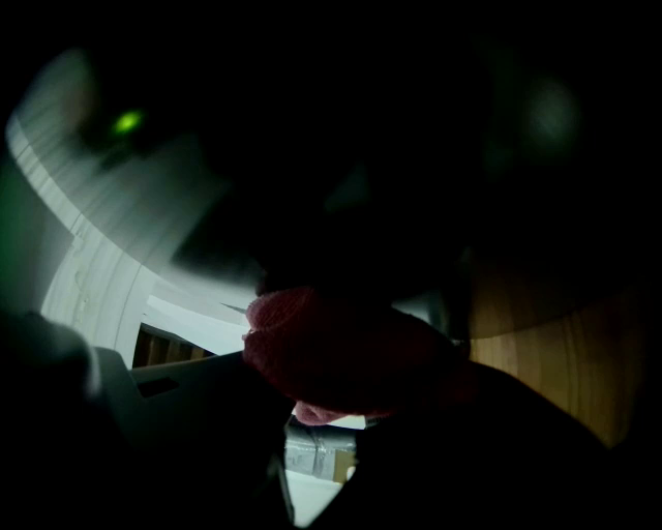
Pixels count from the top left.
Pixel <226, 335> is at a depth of 88.1 cm.
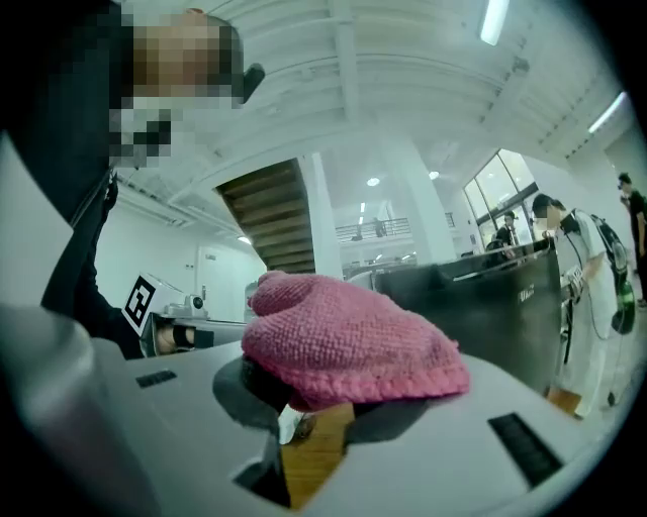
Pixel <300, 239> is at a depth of 275.6 cm.
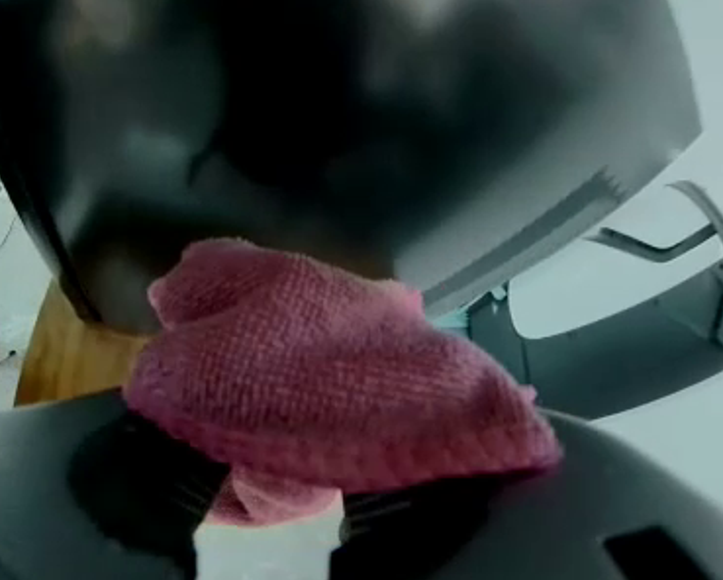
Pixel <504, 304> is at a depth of 136.1 cm.
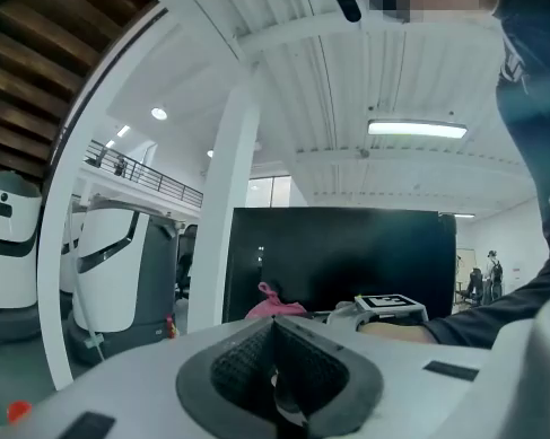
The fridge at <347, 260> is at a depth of 24.4 cm.
